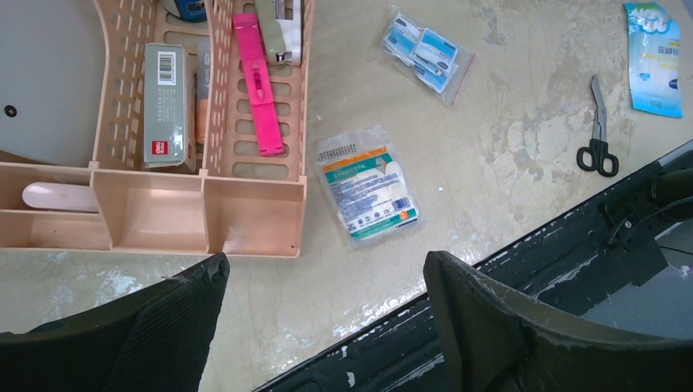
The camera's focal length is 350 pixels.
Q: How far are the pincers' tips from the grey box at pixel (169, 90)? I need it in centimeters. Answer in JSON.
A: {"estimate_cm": 25.8}
